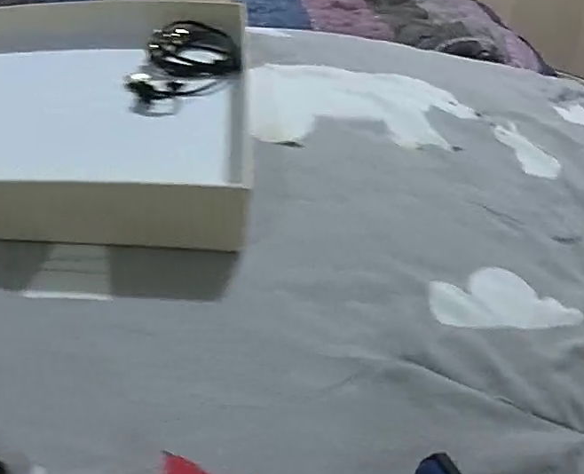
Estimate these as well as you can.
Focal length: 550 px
[INFO] distance camera to point (265, 188): 27.3 cm
[INFO] camera range to point (362, 373): 19.7 cm
[INFO] camera-nearest of point (394, 93) and point (290, 331): point (290, 331)
